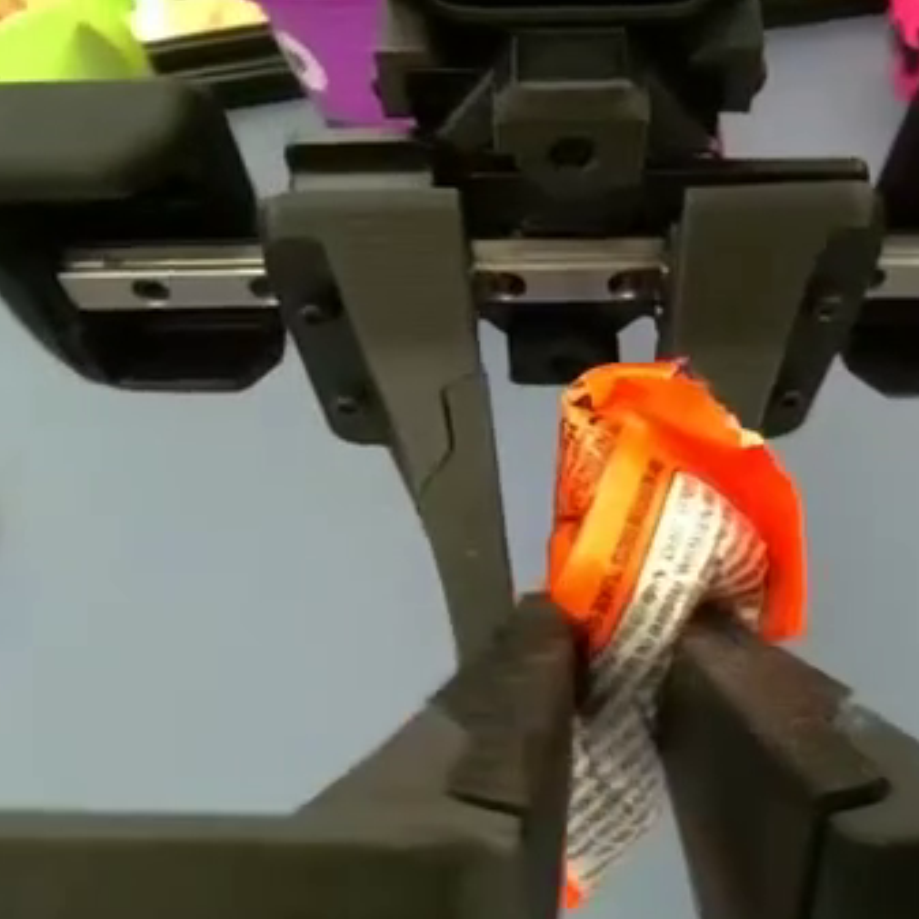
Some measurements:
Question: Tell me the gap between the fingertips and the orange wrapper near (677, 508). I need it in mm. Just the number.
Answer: 21

